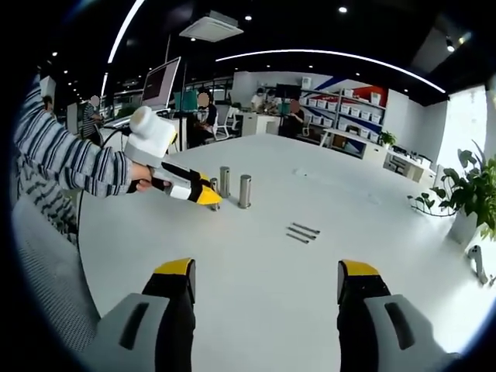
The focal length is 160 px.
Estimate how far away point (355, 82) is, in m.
3.788
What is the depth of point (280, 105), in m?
3.703
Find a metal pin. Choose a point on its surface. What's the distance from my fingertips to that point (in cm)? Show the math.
Where the fingertips would meet: at (263, 263), depth: about 12.5 cm
Metal pin: at (245, 182), depth: about 29.3 cm
Forward = object depth - fingertip depth = 29.3 - 12.5 = 16.8 cm
Right of the fingertips: about -2.8 cm
Down from the fingertips: about -7.3 cm
Straight-line distance = sqrt(forward^2 + right^2 + down^2) = sqrt(16.8^2 + (-2.8)^2 + (-7.3)^2) = 18.5 cm
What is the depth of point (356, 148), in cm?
413.7
